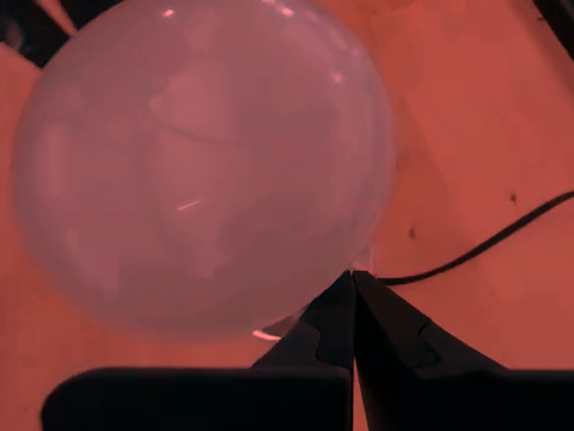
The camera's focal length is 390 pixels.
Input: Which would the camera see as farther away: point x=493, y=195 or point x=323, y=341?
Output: point x=493, y=195
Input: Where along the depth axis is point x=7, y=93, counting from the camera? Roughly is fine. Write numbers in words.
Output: thirty-five centimetres
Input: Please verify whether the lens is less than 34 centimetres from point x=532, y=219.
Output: yes
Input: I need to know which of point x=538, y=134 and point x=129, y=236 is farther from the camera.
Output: point x=538, y=134
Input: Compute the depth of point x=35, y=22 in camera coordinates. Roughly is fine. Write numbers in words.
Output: thirteen centimetres
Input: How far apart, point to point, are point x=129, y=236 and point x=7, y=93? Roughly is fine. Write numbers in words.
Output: thirty-three centimetres
